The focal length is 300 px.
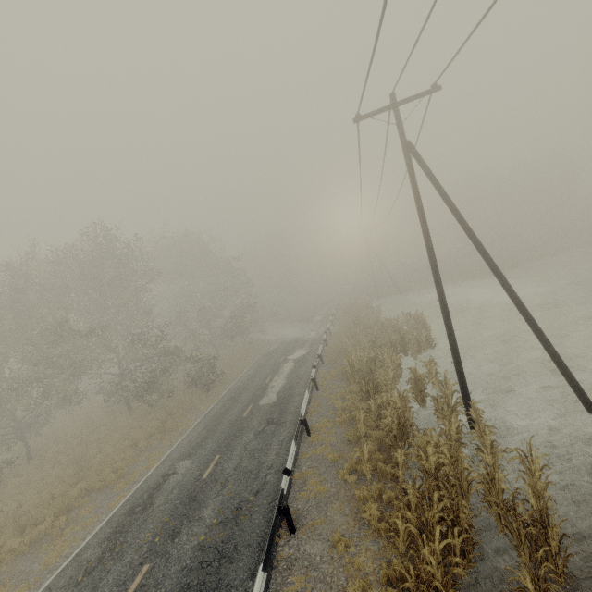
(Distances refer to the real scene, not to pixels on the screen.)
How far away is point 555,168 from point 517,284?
110 ft

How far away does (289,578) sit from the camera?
7.28m

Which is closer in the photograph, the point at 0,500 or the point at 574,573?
the point at 574,573

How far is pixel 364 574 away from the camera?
22.5ft

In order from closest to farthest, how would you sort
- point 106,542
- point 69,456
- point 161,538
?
point 161,538, point 106,542, point 69,456

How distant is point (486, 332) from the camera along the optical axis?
70.3 feet

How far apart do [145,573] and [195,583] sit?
1806 millimetres

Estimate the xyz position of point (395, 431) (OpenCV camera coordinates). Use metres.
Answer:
(3.40, 4.63, 10.12)

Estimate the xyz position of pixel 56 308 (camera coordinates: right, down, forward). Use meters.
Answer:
(-16.06, 0.84, 19.88)

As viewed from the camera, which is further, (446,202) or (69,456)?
(69,456)

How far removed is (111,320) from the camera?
2430cm

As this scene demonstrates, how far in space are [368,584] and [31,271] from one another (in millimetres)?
25839

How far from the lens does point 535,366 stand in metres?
14.6

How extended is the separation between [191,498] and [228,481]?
1.40 m

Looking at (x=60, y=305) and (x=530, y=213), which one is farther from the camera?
(x=530, y=213)

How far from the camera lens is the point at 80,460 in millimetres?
17875

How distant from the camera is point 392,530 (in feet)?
25.7

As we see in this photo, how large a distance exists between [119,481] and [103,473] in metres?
1.72

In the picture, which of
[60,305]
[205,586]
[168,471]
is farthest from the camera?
[60,305]
